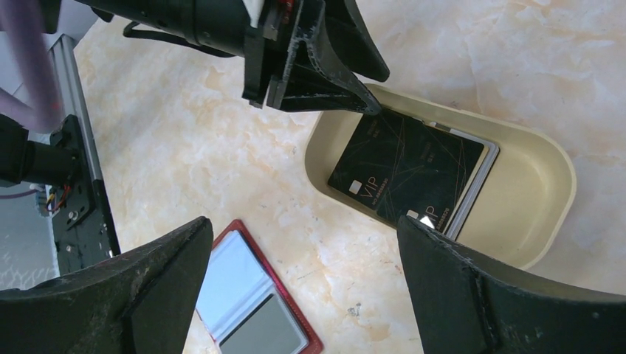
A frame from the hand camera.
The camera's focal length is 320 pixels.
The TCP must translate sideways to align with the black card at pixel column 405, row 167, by 8.1 centimetres to the right.
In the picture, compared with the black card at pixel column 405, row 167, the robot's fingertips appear lower.
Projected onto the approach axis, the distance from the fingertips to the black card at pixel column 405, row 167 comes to 9.8 centimetres.
